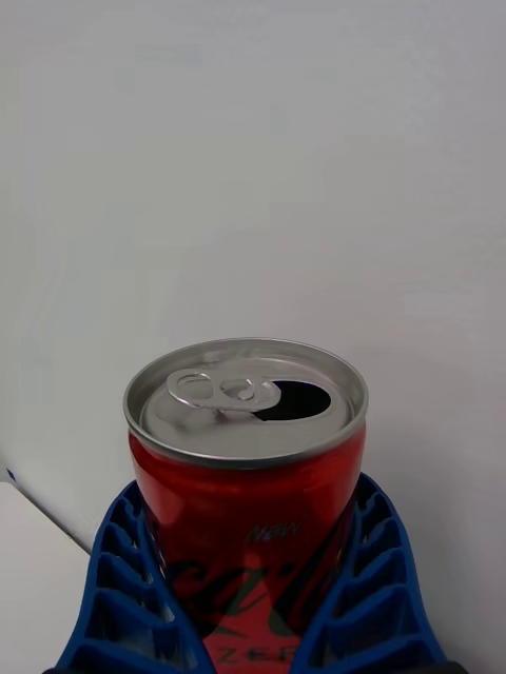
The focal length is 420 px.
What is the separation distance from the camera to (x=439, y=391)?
16.2cm

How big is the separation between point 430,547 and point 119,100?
272 mm

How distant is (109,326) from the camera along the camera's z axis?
1.001 feet

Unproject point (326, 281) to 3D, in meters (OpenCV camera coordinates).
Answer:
(0.033, -0.025, 0.177)

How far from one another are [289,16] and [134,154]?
0.358 ft

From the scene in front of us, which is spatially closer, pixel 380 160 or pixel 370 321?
pixel 380 160

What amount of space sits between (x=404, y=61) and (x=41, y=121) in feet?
0.78

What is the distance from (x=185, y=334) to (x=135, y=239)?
6.4 cm

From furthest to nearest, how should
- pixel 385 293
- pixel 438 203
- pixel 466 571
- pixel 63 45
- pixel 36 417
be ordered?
pixel 36 417 → pixel 63 45 → pixel 466 571 → pixel 385 293 → pixel 438 203

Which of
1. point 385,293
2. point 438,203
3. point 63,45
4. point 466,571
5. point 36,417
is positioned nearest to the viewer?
point 438,203

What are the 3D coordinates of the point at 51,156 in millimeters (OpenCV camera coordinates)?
(-133, -124, 276)

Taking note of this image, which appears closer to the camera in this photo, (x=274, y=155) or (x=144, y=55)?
(x=274, y=155)

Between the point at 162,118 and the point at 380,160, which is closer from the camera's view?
the point at 380,160

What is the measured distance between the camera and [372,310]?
168 millimetres

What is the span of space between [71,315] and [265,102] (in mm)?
241

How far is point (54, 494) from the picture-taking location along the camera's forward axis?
0.56m

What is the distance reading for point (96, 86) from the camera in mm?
224

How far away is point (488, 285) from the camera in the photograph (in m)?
0.14

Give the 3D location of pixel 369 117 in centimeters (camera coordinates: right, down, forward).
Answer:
(4.2, -7.7, 14.2)

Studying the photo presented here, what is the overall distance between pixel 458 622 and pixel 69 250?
1.070 feet

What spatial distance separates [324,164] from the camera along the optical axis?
0.16 meters

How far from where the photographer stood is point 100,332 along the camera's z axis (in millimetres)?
316

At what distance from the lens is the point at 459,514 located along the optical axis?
0.17m
